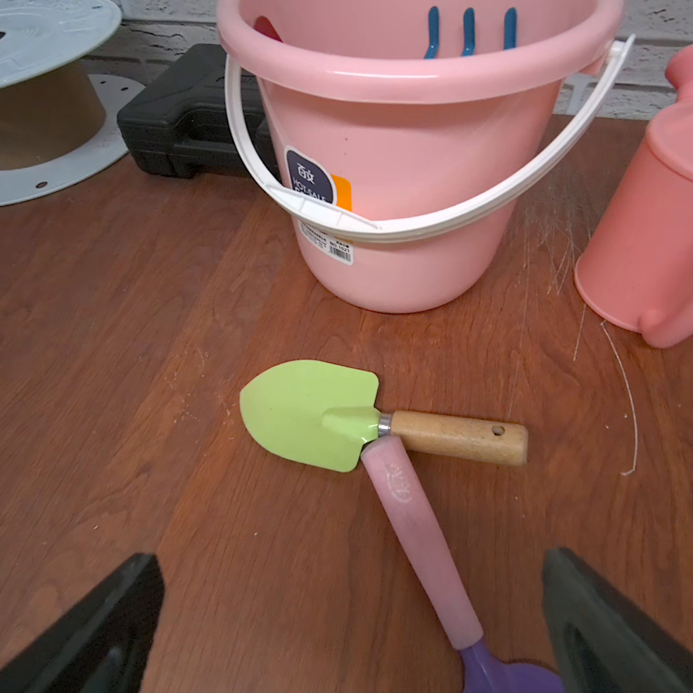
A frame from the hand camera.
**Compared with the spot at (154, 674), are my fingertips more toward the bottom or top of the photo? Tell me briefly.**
The fingertips are nearer the top of the photo than the spot at (154, 674).

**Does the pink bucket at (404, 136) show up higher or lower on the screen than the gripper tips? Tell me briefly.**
In the camera image, the pink bucket at (404, 136) appears higher than the gripper tips.

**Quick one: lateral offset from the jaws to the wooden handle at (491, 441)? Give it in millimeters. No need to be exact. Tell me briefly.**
About 77 mm right.

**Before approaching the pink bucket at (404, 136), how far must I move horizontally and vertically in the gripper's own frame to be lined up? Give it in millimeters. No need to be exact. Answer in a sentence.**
It's 21 mm right and 88 mm up in the gripper's frame.

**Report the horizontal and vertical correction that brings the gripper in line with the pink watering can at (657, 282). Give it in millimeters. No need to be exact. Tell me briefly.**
199 mm right and 8 mm up should do it.

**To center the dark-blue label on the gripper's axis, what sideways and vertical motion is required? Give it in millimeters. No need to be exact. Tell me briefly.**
Move the gripper 28 mm left and 67 mm up.

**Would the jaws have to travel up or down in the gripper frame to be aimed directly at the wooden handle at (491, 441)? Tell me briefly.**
Move the gripper down.

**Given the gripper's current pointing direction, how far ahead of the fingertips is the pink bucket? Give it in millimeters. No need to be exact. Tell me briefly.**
Something like 143 mm.

